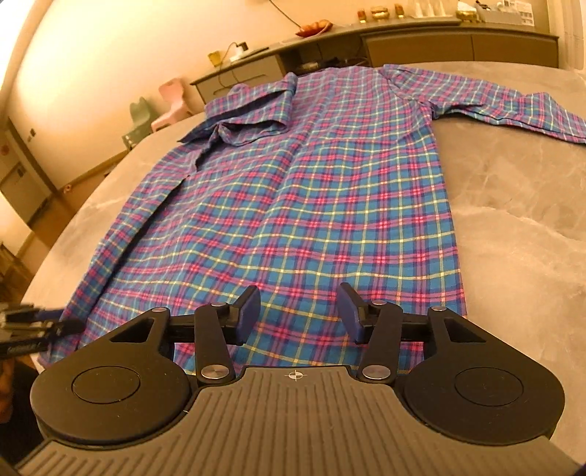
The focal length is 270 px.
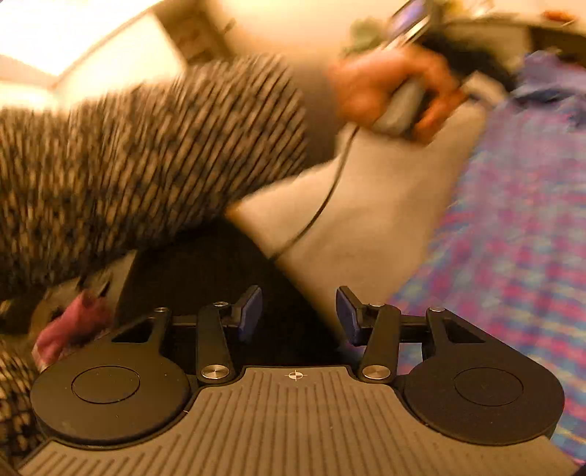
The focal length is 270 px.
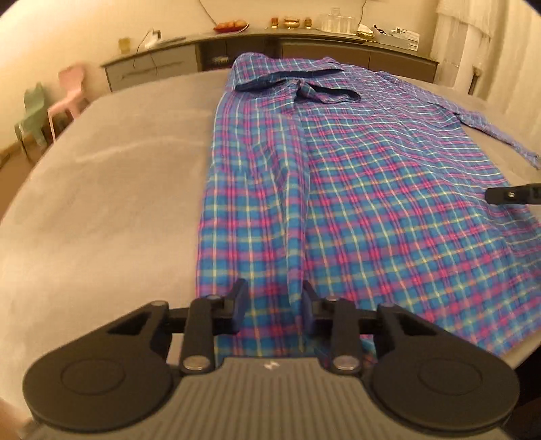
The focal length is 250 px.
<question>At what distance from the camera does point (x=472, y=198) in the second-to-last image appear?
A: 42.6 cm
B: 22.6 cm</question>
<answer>B</answer>
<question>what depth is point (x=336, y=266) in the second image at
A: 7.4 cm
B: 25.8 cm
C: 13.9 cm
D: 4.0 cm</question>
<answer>B</answer>
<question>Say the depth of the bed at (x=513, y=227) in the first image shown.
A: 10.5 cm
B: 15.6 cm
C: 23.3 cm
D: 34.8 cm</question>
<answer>B</answer>
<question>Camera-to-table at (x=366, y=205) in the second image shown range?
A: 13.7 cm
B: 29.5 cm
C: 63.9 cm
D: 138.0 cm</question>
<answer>B</answer>
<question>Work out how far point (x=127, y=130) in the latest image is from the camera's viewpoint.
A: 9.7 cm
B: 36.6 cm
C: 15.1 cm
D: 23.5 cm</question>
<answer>B</answer>
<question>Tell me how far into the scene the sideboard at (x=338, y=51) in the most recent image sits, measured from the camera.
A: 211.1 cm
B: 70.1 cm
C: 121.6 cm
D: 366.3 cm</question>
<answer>C</answer>
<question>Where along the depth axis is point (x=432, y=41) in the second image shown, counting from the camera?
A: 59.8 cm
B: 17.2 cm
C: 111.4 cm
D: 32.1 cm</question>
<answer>B</answer>
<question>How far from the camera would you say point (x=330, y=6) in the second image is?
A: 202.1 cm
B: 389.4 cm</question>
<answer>A</answer>
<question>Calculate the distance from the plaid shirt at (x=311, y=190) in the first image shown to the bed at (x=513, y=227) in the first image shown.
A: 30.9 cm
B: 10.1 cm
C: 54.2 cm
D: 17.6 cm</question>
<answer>D</answer>
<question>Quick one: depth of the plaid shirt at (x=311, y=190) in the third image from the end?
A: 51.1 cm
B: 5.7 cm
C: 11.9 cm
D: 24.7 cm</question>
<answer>D</answer>
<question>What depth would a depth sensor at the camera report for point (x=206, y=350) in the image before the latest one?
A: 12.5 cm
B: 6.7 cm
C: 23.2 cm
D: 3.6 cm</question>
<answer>B</answer>
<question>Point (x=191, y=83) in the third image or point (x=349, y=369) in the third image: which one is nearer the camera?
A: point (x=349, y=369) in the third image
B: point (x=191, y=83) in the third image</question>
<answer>A</answer>
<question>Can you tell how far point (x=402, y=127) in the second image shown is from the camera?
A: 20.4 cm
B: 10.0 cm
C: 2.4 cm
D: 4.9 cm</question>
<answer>A</answer>
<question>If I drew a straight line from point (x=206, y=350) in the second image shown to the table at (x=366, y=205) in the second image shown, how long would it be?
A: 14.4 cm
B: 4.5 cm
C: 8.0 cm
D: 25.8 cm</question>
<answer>D</answer>
